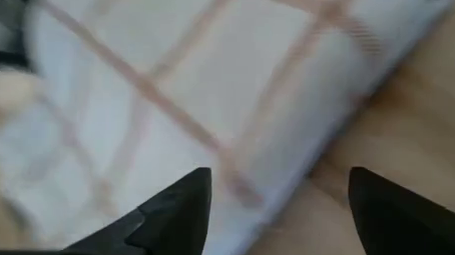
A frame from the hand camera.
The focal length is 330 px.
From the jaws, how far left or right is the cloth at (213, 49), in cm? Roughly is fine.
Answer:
3 left
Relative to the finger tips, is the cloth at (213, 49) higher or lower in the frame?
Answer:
Higher
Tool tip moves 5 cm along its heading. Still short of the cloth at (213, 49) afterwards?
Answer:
Yes
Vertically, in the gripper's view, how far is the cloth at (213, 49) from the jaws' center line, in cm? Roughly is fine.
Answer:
4 up
